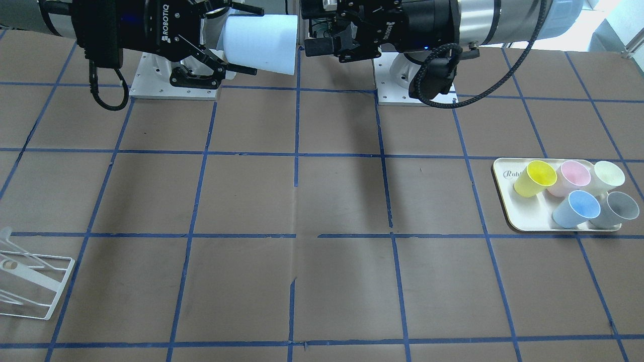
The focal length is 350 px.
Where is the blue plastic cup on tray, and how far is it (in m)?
(578, 206), 0.871 m
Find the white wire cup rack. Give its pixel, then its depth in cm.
(30, 285), 76.0 cm
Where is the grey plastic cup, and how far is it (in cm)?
(616, 209), 86.6 cm
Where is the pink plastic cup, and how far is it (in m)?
(571, 175), 0.919 m
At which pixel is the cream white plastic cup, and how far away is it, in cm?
(605, 176), 92.0 cm
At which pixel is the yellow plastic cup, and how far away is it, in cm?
(537, 175), 92.0 cm
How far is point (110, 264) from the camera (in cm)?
79.7
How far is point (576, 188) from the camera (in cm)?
87.4
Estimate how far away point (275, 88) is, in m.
1.085
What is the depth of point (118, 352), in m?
0.711
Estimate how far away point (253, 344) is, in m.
0.728
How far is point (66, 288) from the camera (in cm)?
76.9
